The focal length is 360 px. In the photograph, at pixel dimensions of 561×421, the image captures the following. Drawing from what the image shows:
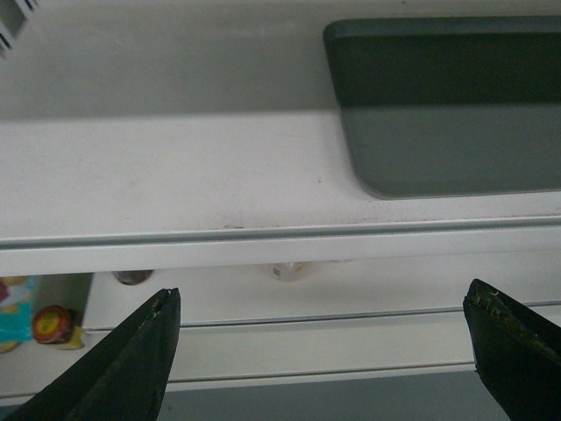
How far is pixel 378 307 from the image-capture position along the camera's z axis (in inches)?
21.90

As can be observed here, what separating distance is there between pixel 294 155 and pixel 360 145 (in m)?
0.063

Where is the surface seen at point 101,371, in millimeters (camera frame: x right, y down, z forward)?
(-36, 29, 68)

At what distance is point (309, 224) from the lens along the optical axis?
289mm

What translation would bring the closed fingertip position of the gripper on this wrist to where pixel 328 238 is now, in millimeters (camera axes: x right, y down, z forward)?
(23, -7, 186)

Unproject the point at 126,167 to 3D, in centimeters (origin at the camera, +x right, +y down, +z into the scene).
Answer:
(-14.7, -4.8, 32.2)

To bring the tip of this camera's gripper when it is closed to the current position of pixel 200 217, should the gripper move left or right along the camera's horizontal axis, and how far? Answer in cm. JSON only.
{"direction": "left", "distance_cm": 8.1}

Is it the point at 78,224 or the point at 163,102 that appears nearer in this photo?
the point at 78,224

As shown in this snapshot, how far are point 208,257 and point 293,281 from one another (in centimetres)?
28.8

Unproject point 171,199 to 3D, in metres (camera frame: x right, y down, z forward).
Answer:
(-0.100, -0.017, 0.303)

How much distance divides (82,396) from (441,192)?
0.300m

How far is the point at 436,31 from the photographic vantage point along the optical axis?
44.7cm

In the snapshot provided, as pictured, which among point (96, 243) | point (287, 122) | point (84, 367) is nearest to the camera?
point (84, 367)

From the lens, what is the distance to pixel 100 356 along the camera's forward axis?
7.2cm

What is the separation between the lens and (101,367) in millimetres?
69

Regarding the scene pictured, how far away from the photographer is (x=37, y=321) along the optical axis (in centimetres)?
56.5

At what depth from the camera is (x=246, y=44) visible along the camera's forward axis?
17.03 inches

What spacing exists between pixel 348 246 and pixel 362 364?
44.0cm

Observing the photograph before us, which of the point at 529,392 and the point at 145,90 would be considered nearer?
the point at 529,392

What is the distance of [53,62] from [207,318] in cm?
38.2

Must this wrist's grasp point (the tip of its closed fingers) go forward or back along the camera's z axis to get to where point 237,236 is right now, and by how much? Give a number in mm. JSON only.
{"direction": "forward", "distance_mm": 188}

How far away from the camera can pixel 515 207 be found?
304mm

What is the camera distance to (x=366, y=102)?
0.368m

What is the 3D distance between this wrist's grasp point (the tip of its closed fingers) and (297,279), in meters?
0.436

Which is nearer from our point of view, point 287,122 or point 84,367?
point 84,367

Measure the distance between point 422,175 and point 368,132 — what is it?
0.068 metres

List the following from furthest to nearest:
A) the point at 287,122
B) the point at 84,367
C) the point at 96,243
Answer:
the point at 287,122 > the point at 96,243 > the point at 84,367
